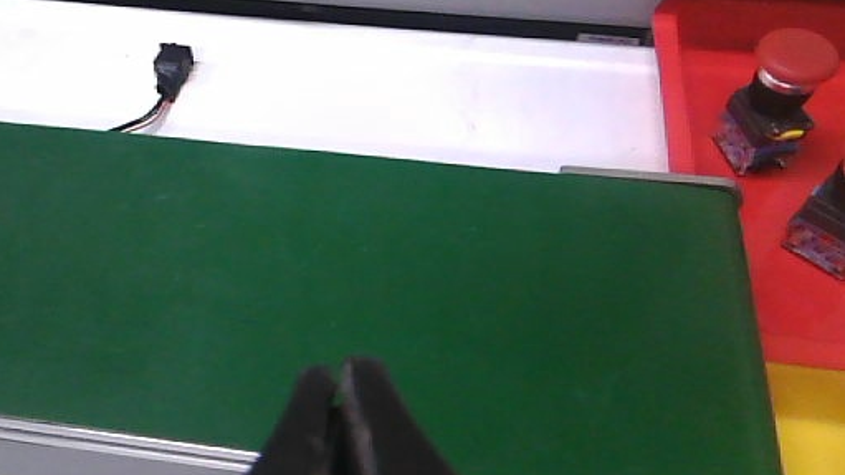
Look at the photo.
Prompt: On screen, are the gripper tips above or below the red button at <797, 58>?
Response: In the picture, the gripper tips are below the red button at <797, 58>.

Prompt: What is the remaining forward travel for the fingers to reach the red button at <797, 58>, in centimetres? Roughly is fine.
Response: The red button at <797, 58> is 30cm ahead.

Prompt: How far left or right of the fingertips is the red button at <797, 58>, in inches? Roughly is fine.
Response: 9in to the right, roughly.

